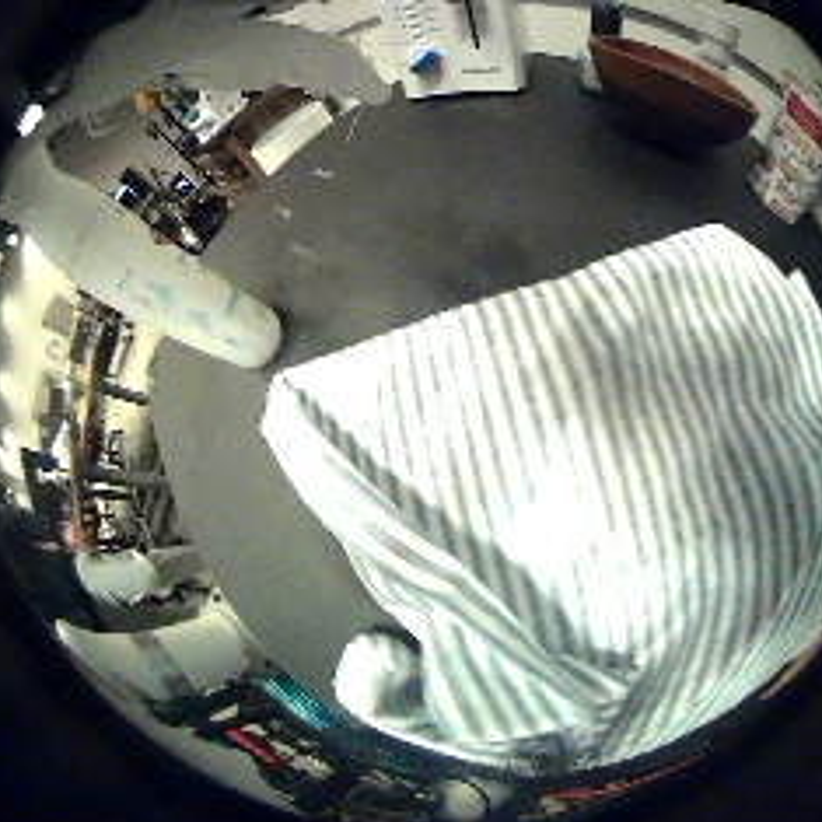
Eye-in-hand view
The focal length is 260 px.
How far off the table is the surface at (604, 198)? About 0.0 cm
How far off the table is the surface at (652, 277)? About 1.6 cm
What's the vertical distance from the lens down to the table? About 14.1 cm
